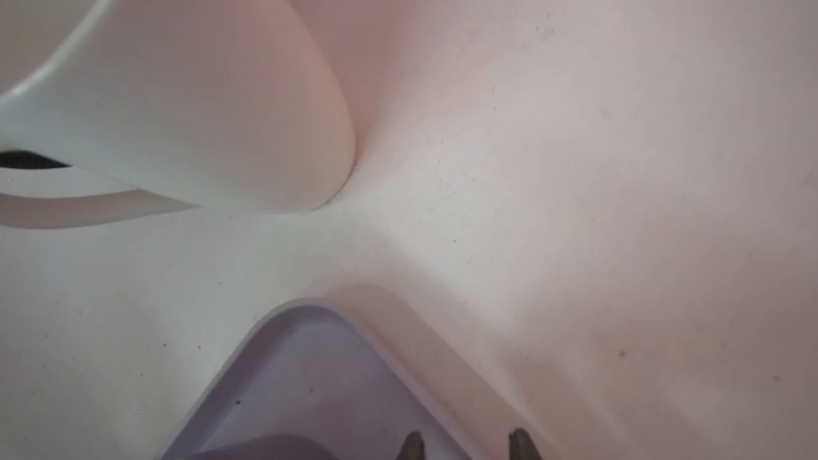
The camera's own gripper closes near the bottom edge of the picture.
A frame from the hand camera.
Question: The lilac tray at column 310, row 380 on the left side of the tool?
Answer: yes

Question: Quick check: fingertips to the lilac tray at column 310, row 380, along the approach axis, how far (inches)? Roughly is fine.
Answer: 2 inches

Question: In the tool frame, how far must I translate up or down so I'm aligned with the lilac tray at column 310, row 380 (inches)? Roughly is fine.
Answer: down 1 inch

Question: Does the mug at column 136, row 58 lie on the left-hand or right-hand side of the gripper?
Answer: left

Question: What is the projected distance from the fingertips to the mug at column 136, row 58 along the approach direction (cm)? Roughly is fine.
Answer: 3 centimetres

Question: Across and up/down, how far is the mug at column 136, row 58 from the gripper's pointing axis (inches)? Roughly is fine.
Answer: left 3 inches and up 3 inches

